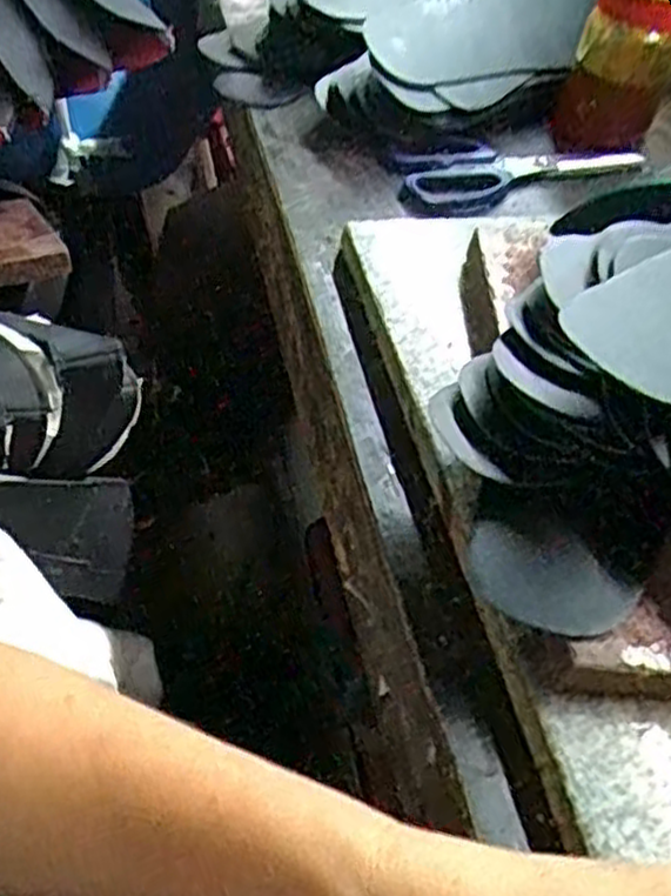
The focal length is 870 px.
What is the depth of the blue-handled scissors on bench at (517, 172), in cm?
61.7
